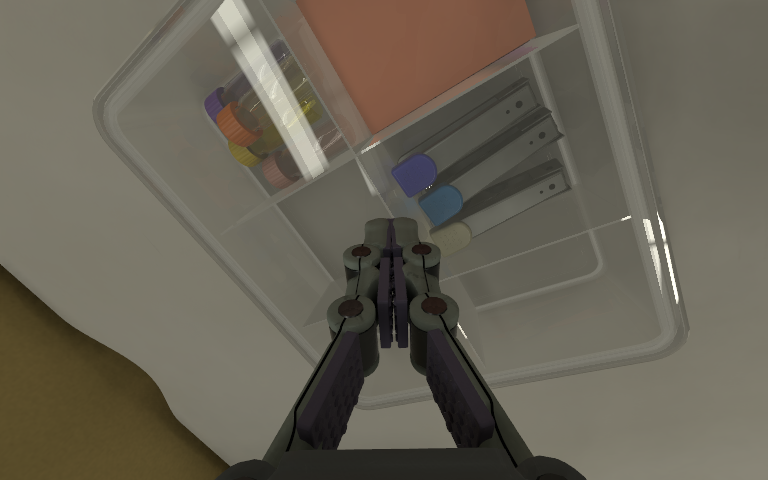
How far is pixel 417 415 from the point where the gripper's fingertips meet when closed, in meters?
0.275

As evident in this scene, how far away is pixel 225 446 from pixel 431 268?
0.538 m

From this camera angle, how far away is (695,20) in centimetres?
14.2

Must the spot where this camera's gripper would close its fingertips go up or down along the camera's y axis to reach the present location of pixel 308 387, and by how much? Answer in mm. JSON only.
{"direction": "down", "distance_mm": 28}

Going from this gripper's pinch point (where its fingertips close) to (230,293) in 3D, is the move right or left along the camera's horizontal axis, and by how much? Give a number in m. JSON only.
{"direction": "left", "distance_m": 0.151}

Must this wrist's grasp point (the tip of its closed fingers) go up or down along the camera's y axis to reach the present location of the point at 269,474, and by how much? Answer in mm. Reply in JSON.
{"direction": "down", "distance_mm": 36}

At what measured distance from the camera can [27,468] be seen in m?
0.333

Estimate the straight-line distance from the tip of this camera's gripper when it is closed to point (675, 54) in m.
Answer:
0.169

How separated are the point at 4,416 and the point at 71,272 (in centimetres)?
17.3

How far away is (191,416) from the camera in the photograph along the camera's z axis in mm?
442

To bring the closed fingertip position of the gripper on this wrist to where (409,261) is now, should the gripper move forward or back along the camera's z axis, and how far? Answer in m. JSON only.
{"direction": "back", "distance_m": 0.025}

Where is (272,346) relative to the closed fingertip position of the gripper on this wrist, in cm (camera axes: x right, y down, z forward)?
(-12.1, 10.5, 18.4)

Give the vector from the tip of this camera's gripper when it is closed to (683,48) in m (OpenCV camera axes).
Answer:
(0.140, -0.099, 0.008)

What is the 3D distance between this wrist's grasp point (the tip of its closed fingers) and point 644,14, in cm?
16.3

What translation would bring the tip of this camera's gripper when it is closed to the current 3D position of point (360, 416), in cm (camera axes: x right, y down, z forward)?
(-3.1, 20.0, 22.1)

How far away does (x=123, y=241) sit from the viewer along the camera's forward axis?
0.285m

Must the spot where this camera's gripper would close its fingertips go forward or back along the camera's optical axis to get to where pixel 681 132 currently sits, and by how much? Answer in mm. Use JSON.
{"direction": "forward", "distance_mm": 25}

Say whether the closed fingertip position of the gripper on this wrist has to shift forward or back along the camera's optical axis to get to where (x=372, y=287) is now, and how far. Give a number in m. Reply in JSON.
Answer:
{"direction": "back", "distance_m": 0.034}

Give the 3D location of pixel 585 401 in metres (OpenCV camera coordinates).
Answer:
(0.184, 0.147, 0.280)

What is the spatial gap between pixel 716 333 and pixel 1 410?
666 millimetres
